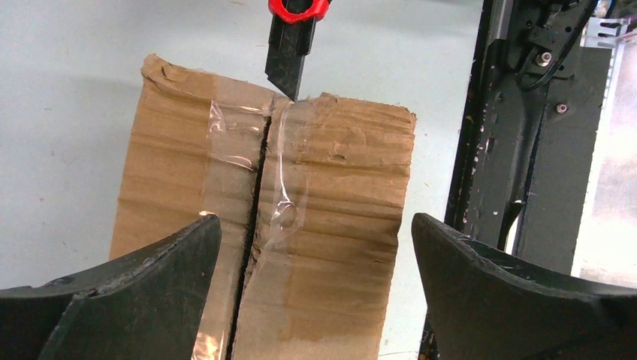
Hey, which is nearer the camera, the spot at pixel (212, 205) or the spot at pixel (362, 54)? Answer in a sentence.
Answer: Measured from the camera, the closer of the spot at pixel (212, 205) and the spot at pixel (362, 54) is the spot at pixel (212, 205).
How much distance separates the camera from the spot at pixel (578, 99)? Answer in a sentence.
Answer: The photo places the spot at pixel (578, 99) at a depth of 33.7 centimetres.
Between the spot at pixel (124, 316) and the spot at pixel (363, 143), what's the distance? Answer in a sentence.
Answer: The direct distance between the spot at pixel (124, 316) and the spot at pixel (363, 143) works out to 11.1 centimetres.
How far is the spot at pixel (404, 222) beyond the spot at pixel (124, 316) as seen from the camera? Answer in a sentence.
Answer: How much farther the spot at pixel (404, 222) is than the spot at pixel (124, 316) from the camera: 27.7 centimetres.
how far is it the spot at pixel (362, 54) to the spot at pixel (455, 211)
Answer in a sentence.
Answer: The estimated distance from the spot at pixel (455, 211) to the spot at pixel (362, 54) is 20.1 centimetres.
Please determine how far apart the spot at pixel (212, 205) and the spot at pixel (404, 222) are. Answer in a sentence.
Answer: Between the spot at pixel (212, 205) and the spot at pixel (404, 222), the distance is 25.0 centimetres.
